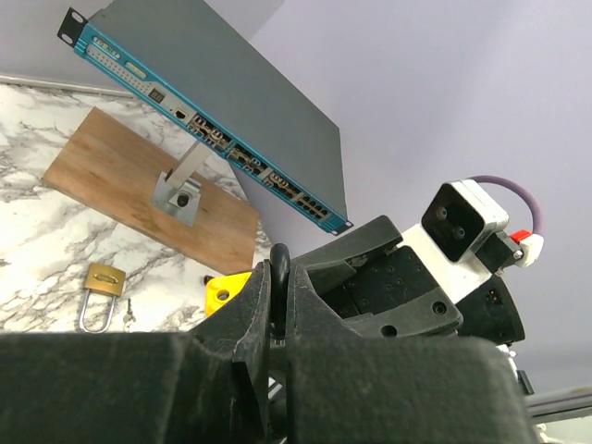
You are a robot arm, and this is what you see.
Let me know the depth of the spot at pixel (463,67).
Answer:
About 68.3 cm.
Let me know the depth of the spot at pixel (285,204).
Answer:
About 95.3 cm.
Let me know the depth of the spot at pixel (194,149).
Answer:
About 65.7 cm.
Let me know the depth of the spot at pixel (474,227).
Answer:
About 22.2 cm.
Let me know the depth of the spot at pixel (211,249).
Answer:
About 78.2 cm.
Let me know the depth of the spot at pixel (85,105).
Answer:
About 73.5 cm.
